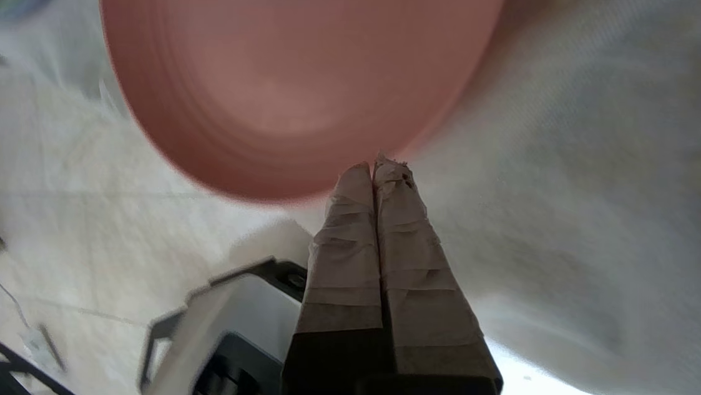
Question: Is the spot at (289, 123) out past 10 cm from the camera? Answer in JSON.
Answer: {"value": true}

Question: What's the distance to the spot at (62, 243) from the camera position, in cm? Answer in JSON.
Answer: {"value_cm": 113.7}

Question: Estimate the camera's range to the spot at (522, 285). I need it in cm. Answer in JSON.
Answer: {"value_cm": 16.1}

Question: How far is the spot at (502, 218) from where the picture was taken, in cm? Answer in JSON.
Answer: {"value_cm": 15.4}

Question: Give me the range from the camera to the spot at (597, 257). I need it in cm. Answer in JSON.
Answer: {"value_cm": 13.7}

